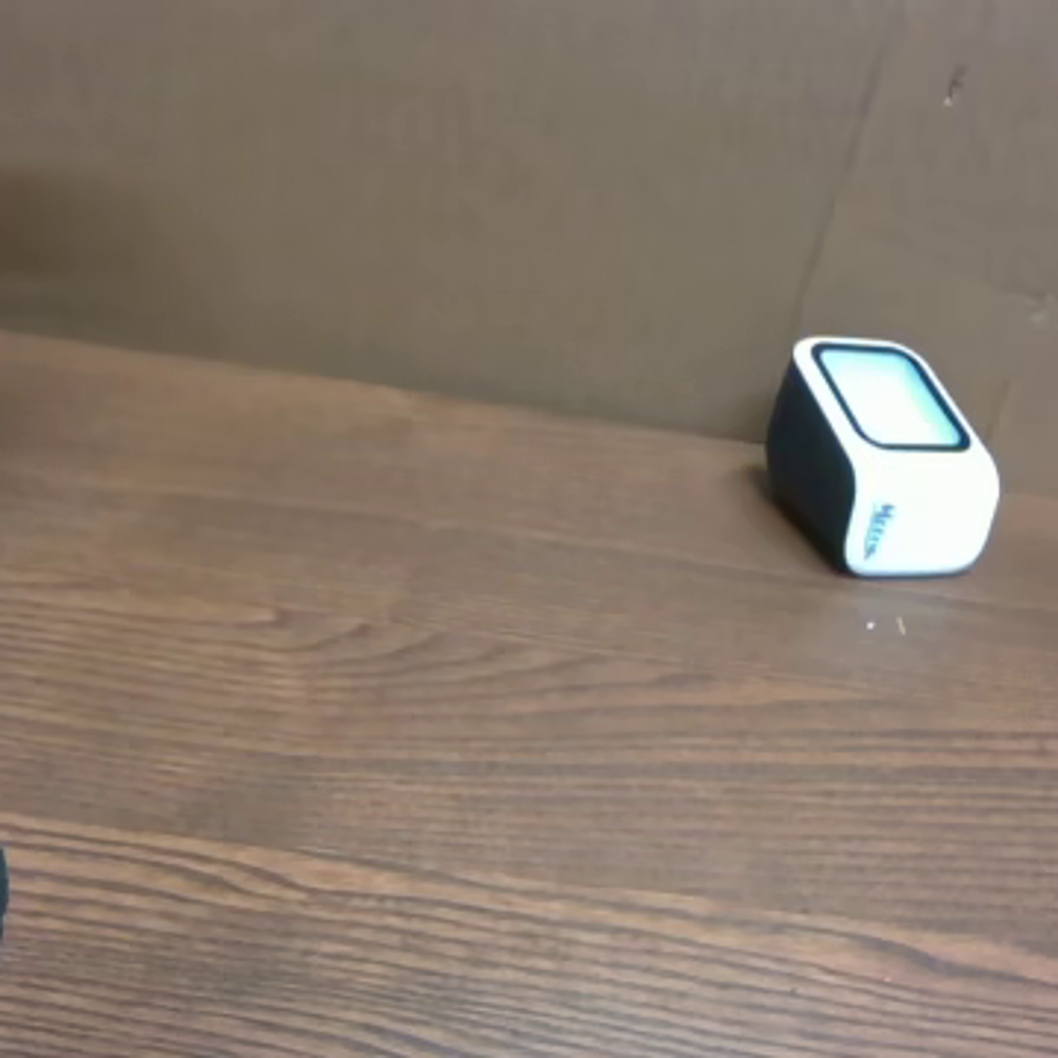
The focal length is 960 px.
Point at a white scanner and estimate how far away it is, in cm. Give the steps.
Location: (891, 468)
Edge pixels: (768, 456), (991, 456)
Size in pixels = 991 − 768 = 223 px
Actual size ≈ 11.7 cm
Distance from the camera = focal length × actual size ÷ size in pixels = 960 × 11.7 ÷ 223 = 50.4 cm
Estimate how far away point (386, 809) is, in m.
0.316
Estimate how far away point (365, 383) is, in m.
0.621
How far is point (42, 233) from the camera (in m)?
0.613
